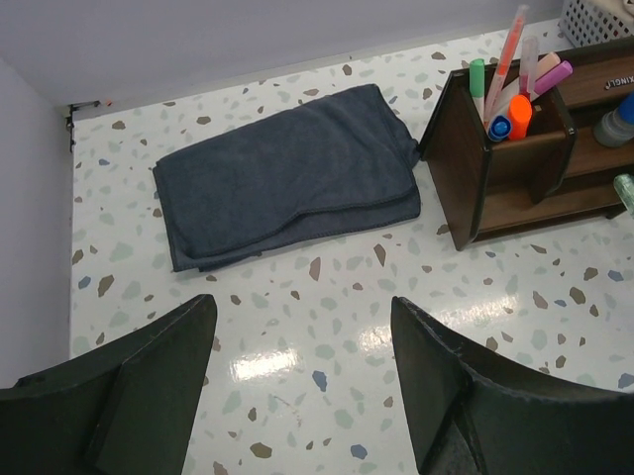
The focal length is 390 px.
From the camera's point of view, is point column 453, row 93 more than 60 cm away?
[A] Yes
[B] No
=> B
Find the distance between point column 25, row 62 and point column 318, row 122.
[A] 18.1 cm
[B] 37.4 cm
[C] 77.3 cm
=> B
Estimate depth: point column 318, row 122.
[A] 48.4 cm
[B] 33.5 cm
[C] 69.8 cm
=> A
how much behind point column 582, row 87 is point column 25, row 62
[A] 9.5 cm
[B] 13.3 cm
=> B
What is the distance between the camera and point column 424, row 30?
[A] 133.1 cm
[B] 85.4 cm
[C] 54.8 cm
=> C
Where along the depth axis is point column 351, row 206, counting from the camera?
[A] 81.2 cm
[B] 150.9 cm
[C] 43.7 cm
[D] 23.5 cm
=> C
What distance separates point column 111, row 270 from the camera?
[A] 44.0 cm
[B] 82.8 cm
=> A
